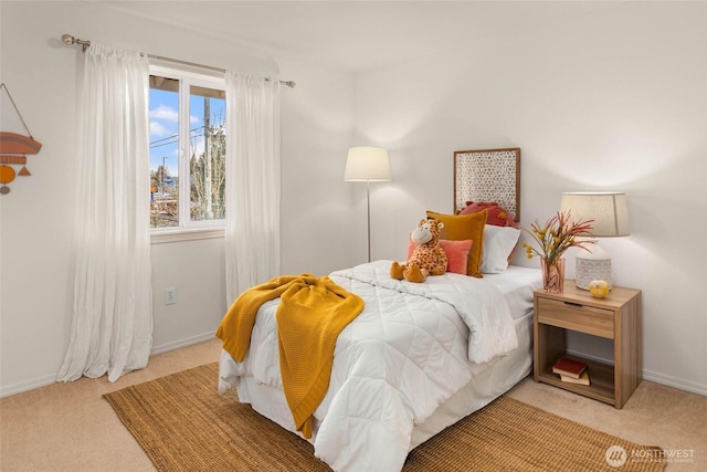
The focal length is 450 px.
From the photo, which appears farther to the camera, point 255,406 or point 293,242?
point 293,242

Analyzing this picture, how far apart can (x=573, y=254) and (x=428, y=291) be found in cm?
137

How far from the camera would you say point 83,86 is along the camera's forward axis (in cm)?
291

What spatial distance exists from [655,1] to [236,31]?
288 cm

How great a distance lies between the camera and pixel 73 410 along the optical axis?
254cm

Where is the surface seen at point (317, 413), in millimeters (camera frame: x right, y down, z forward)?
(-162, 803, 2012)

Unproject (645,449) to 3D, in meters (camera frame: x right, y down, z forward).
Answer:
(1.39, 1.02, 2.12)

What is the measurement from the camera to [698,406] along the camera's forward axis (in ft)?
8.45

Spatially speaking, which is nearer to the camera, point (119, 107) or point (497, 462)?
point (497, 462)

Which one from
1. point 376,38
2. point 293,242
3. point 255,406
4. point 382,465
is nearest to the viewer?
point 382,465

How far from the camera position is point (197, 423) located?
2.39 metres

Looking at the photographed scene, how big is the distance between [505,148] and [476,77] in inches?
26.2

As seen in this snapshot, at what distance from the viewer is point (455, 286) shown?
2525 mm

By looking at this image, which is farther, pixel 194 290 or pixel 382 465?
pixel 194 290

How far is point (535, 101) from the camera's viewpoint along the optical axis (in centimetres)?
334

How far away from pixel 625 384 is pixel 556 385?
380 millimetres

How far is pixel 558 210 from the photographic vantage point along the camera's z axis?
3256 mm

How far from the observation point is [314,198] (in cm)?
443

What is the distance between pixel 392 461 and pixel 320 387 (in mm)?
448

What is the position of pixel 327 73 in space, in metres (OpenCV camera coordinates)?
(-0.26, -1.62, 4.45)

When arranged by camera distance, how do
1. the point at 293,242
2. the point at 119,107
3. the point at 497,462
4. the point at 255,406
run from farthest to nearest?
1. the point at 293,242
2. the point at 119,107
3. the point at 255,406
4. the point at 497,462

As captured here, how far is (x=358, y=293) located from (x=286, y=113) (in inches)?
88.8

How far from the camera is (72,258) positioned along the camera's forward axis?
295 centimetres
